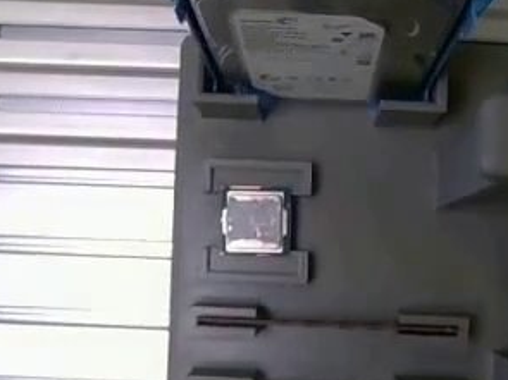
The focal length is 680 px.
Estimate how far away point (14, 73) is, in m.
0.375
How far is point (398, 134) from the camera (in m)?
0.368
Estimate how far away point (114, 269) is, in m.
0.376
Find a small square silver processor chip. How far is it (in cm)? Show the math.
Pixel: (255, 214)
Edge pixels: (223, 222), (288, 222)
Size in the image = 288 - 223 = 65 px
Real size ≈ 3.4 cm
Depth = focal length · real size / size in the image = 680 · 3.4 / 65 = 35.6 cm
